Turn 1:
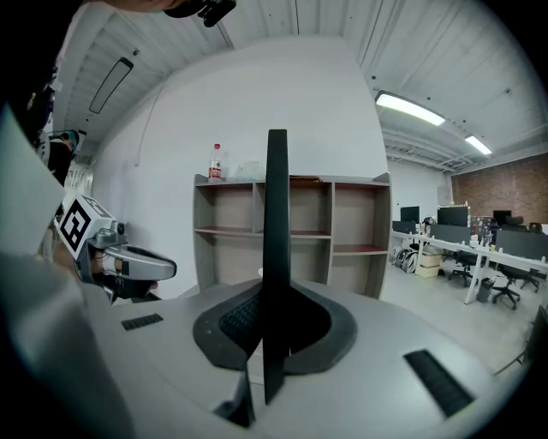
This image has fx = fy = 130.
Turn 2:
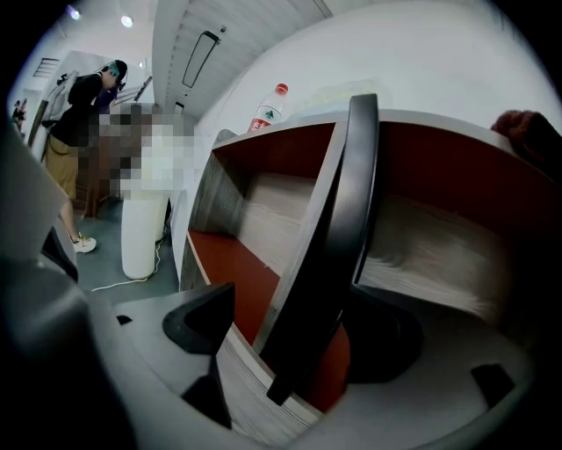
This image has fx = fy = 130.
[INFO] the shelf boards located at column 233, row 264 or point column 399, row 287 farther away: the shelf boards located at column 233, row 264
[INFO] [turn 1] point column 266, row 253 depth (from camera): 9cm
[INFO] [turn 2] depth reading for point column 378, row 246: 16cm
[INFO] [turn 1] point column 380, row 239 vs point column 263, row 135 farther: point column 263, row 135
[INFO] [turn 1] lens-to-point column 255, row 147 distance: 65cm
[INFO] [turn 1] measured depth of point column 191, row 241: 73cm
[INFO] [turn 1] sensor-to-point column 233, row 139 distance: 67cm
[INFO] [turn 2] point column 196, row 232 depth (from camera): 30cm
